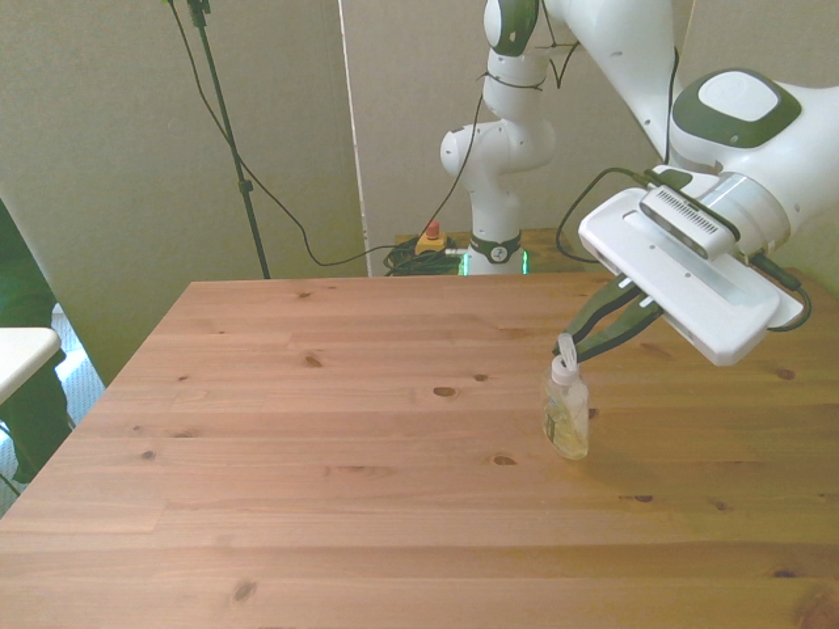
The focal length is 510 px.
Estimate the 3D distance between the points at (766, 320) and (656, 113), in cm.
34.3
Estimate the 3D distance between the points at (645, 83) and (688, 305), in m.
0.345
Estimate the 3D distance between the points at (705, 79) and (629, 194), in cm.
12.8
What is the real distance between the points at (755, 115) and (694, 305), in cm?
18.1
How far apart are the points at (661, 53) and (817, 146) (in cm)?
26.0
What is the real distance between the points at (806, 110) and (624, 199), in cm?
16.4
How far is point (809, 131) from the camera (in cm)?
44.5
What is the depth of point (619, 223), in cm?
52.2
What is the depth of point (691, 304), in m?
0.451
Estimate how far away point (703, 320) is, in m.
0.440
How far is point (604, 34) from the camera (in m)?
0.619
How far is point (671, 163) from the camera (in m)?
0.561
